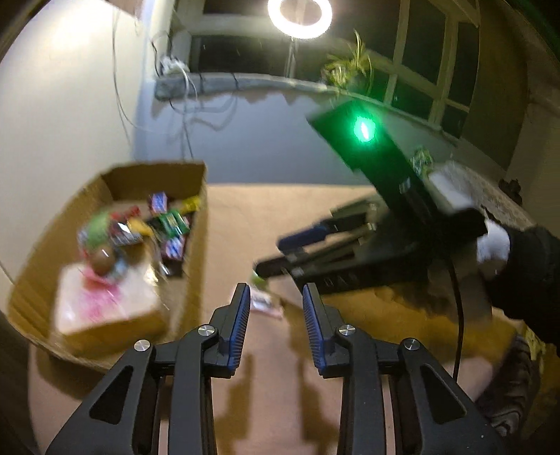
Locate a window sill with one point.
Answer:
(245, 81)

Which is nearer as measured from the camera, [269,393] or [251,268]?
[269,393]

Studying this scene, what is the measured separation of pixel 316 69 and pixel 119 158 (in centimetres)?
131.8

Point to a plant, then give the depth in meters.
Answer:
(351, 67), 0.601 meters

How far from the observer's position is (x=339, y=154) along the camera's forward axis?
4.09 inches

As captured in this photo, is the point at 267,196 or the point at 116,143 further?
the point at 116,143

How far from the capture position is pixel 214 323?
0.277ft

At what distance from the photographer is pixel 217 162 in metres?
0.702

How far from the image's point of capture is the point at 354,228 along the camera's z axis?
0.187m

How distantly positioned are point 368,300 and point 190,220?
21.2cm

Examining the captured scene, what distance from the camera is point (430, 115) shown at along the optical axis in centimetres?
155.6

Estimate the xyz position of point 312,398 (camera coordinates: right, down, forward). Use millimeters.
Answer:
(25, 127, 124)

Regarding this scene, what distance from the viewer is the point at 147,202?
27.8 centimetres

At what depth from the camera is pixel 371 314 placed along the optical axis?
0.193m

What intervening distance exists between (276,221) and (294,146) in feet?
1.763

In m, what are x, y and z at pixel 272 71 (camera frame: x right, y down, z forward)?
(-0.047, -1.027, 1.159)

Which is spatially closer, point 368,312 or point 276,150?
point 368,312

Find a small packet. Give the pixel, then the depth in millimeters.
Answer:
(265,304), 187 millimeters

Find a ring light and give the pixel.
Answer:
[300, 16]

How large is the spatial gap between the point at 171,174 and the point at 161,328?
0.686 feet

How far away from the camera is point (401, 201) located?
0.323 feet
